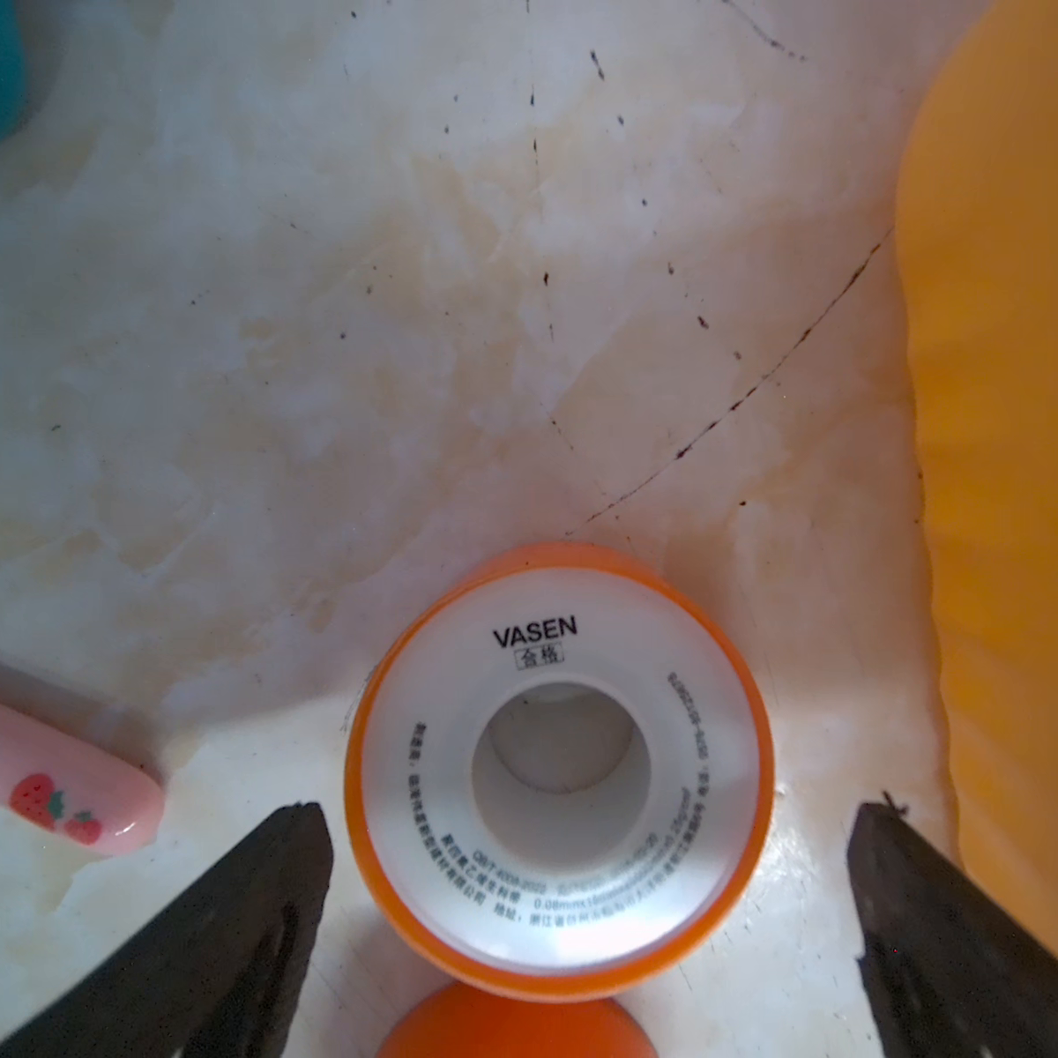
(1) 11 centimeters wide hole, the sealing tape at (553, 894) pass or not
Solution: yes
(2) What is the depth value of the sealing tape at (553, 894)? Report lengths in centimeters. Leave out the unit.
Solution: 9.4
